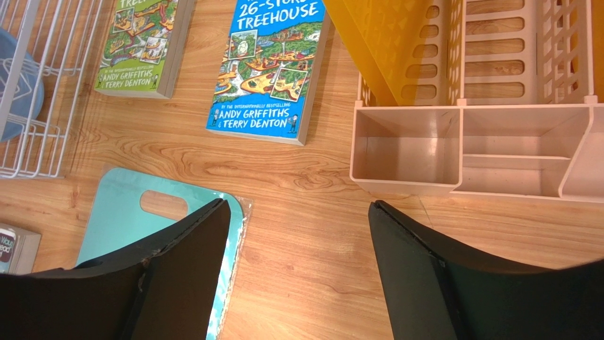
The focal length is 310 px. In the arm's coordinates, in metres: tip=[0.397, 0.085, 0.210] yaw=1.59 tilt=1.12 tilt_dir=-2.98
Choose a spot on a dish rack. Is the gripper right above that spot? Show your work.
Dish rack: at (498, 136)
Going straight down, the gripper lands at: (351, 220)
Offset right in the image ≈ 0.145 m
Offset up in the image ≈ 0.075 m
Image right, in the arm's axes = (cos(yaw), sin(yaw)) = (cos(1.59), sin(1.59)) = (-0.019, 1.000)
Image up, in the arm's axes = (-sin(yaw), cos(yaw)) = (-1.000, -0.019)
Move = offset right * image right + offset up * image up = 0.145 * (-0.019, 1.000) + 0.075 * (-1.000, -0.019) = (-0.078, 0.144) m
New position = tip + move = (0.397, 0.085) + (-0.078, 0.144) = (0.319, 0.229) m
Distance to move = sqrt((-0.078)^2 + 0.144^2) = 0.164 m
Lined up (within 0.02 m)? 0.164 >= 0.02, so no
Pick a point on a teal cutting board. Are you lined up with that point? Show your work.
Teal cutting board: at (120, 223)
Going straight down, the gripper lands at: (351, 220)
Offset right in the image ≈ -0.328 m
Offset up in the image ≈ 0.003 m
Image right, in the arm's axes = (cos(yaw), sin(yaw)) = (cos(1.59), sin(1.59)) = (-0.019, 1.000)
Image up, in the arm's axes = (-sin(yaw), cos(yaw)) = (-1.000, -0.019)
Move = offset right * image right + offset up * image up = -0.328 * (-0.019, 1.000) + 0.003 * (-1.000, -0.019) = (0.003, -0.328) m
New position = tip + move = (0.397, 0.085) + (0.003, -0.328) = (0.400, -0.243) m
Distance to move = sqrt(0.003^2 + (-0.328)^2) = 0.328 m
Lined up (within 0.02 m)? 0.328 >= 0.02, so no
